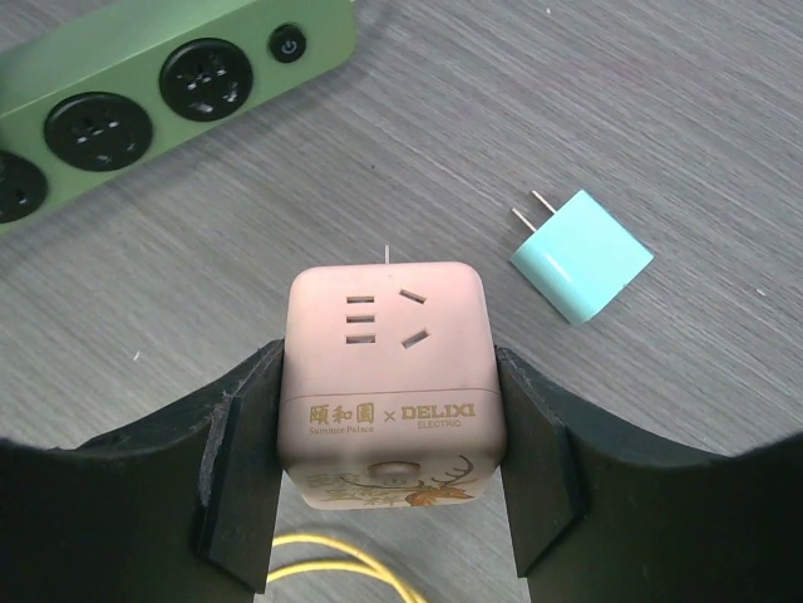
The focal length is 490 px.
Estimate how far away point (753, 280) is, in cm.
22.7
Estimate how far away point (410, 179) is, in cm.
23.7
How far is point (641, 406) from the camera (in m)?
0.216
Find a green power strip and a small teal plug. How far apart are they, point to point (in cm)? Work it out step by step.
Green power strip: pixel (134, 78), depth ≈ 17.8 cm
Small teal plug: pixel (581, 258), depth ≈ 20.3 cm
Difference across the image ≈ 18.3 cm
Depth difference = 20.3 − 17.8 = 2.5 cm
Straight-line distance = √(difference across the image² + depth difference²) = √(18.3² + 2.5²) = 18.5 cm
